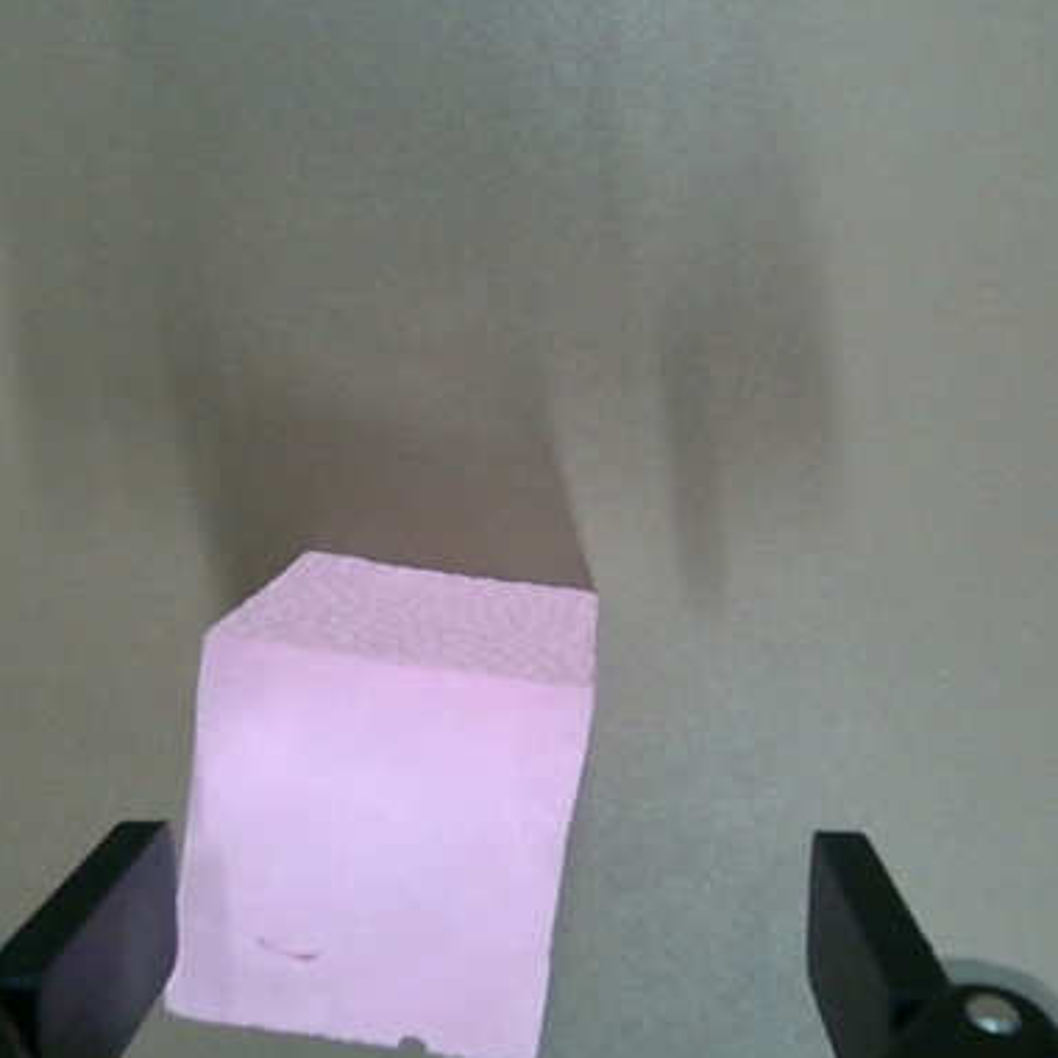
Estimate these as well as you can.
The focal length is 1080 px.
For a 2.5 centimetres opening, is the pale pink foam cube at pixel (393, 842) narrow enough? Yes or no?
no
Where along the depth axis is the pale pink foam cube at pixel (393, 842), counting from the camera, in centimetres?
16.4
